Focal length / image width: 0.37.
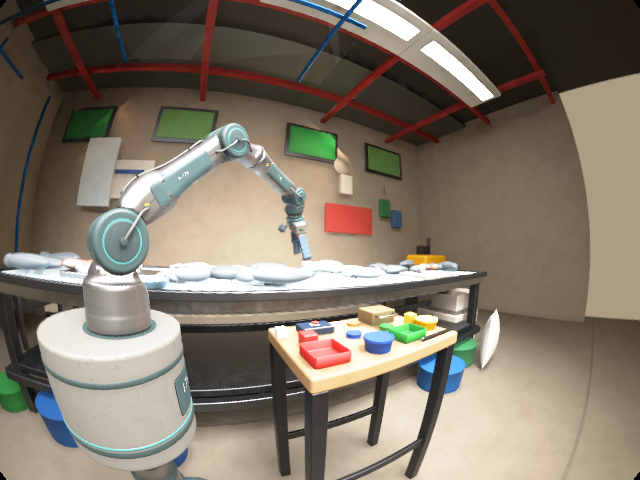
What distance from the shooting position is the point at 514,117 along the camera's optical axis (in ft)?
10.36

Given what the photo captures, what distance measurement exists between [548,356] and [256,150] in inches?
126.88

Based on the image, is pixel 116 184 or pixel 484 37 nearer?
pixel 484 37

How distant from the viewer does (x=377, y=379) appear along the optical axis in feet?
3.41

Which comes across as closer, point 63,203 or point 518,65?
point 518,65

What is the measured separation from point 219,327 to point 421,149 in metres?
6.08

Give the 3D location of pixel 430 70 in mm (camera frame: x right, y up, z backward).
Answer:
(1519, 2330, -2442)

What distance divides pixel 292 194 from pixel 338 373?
2.089 ft

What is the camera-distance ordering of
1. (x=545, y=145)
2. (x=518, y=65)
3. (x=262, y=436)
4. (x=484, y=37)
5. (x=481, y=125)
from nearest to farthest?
1. (x=262, y=436)
2. (x=484, y=37)
3. (x=518, y=65)
4. (x=545, y=145)
5. (x=481, y=125)

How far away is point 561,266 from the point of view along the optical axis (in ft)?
8.20

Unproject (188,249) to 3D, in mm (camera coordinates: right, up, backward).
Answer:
(-2079, -150, -3370)

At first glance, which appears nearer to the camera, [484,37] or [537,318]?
[484,37]

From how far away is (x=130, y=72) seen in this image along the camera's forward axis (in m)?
2.36

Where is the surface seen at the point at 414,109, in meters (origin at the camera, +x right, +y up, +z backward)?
(1.889, 2.609, -4.007)

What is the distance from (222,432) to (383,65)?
4.23 metres

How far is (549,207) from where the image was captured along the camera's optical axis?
2.73 meters

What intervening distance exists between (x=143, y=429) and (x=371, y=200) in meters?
5.08

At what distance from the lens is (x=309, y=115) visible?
14.378ft

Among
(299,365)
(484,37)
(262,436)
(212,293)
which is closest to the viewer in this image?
(299,365)

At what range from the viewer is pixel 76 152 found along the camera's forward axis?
2.36 meters

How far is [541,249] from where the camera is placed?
9.464ft

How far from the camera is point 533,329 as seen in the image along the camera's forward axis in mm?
2345

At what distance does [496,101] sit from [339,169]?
364.5cm
